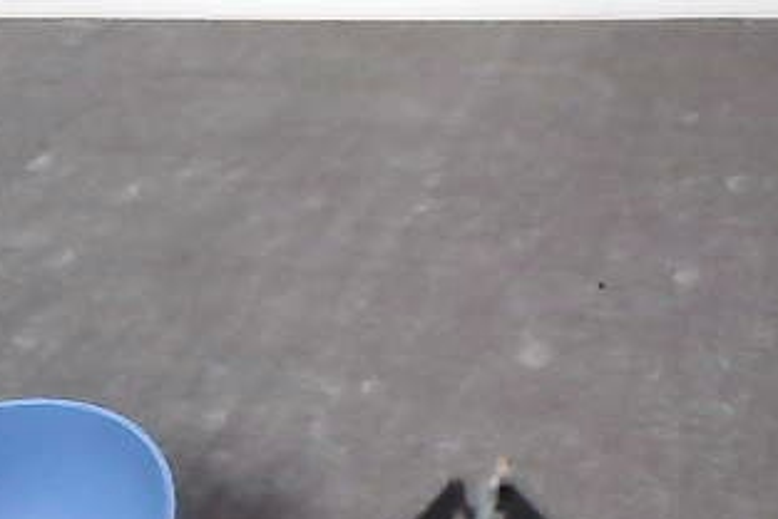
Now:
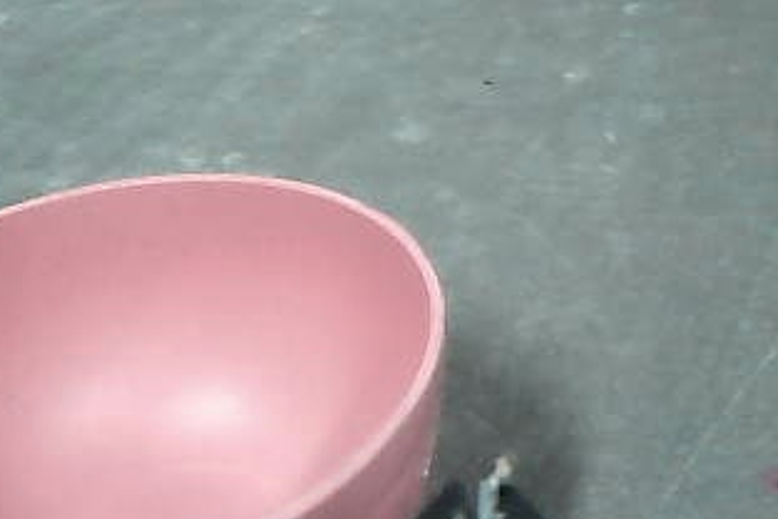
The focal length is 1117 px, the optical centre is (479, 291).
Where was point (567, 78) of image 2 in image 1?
[678, 281]
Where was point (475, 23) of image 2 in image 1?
[583, 202]
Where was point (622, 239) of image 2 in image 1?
[746, 505]
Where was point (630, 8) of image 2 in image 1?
[732, 182]
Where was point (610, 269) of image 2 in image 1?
out of view
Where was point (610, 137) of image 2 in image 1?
[725, 366]
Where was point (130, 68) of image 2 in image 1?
[262, 260]
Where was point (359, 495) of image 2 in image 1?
out of view
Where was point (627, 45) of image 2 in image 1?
[733, 236]
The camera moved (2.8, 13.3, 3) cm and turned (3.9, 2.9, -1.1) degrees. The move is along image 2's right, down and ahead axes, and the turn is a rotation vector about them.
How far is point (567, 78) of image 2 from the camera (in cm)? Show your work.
In image 1: (678, 281)
Lens distortion: small
Without the rotation = (678, 281) rotated by (-3.9, -2.9, 1.1) degrees = (620, 360)
Shift in y = 360 - 78 = 282 px
Pixels from centre = 360 - 291 = 69 px
Depth = (focal length · move down - pixels from centre · move ahead) / shift = (1117 · 13.3 - 69 · 3) / 282 = (14856.1 - 207) / 282 = 14649.1 / 282 = 51.9 cm
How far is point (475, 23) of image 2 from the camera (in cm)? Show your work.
In image 1: (583, 202)
Lens distortion: small
Without the rotation = (583, 202) rotated by (-3.9, -2.9, 1.1) degrees = (527, 280)
Shift in y = 280 - 23 = 257 px
Pixels from centre = 280 - 291 = -11 px
Depth = (focal length · move down - pixels from centre · move ahead) / shift = (1117 · 13.3 - (-11) · 3) / 257 = (14856.1 - (-33)) / 257 = 14889.1 / 257 = 57.9 cm
